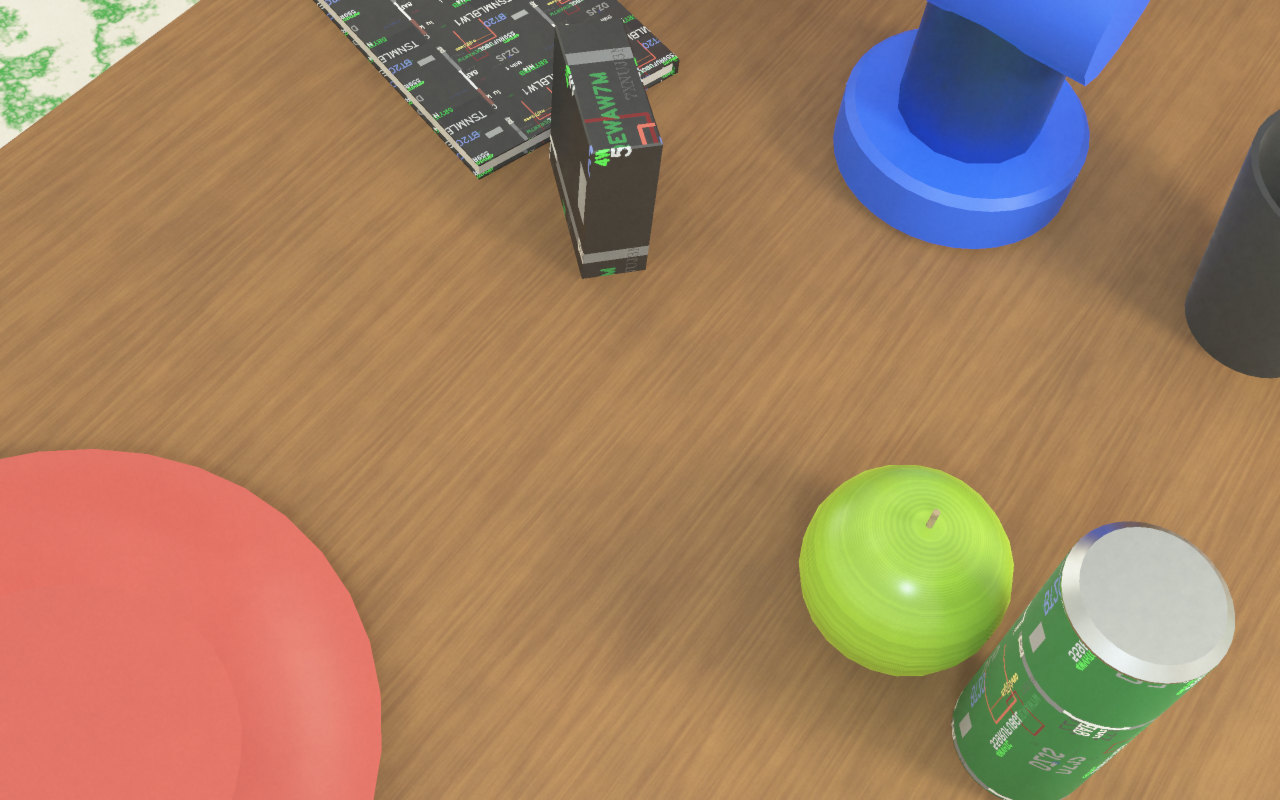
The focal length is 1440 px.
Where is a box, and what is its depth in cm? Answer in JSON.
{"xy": [603, 147], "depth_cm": 57.1}
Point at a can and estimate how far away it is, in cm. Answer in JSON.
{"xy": [1092, 661], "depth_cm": 42.6}
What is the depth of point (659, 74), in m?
0.707
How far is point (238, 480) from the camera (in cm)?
57.5
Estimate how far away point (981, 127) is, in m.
0.629
